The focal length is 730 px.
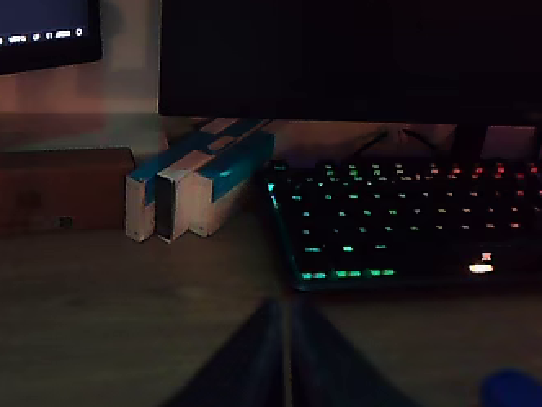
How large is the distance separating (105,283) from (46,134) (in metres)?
0.154

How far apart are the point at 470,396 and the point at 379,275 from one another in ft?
0.302

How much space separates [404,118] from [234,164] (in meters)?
0.129

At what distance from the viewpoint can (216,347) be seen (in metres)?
0.452

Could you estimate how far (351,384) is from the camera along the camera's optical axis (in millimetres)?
96

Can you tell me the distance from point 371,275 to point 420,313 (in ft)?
0.146

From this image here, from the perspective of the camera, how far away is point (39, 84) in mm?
555

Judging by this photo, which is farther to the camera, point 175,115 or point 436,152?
point 436,152

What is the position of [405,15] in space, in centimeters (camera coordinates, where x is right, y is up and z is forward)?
(8.6, 12.0, 46.4)

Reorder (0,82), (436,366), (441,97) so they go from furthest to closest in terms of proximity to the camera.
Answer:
1. (0,82)
2. (441,97)
3. (436,366)

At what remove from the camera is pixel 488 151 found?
66.2 cm

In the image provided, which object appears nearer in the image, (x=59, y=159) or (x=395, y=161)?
(x=59, y=159)

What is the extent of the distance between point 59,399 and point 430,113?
29.9 centimetres

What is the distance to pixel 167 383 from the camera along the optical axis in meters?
0.423

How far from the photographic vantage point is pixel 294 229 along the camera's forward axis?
0.504 metres

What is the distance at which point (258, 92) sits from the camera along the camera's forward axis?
480 millimetres

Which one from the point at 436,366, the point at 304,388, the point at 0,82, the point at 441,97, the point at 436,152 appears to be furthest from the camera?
the point at 436,152

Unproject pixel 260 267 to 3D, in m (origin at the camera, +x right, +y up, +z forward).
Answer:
(-0.008, -0.045, 0.524)

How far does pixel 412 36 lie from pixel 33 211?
28.7 centimetres

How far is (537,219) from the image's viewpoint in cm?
54.2

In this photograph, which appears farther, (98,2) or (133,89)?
(133,89)

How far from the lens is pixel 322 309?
493 millimetres

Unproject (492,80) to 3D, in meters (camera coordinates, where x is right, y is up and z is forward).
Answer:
(0.150, 0.083, 0.500)
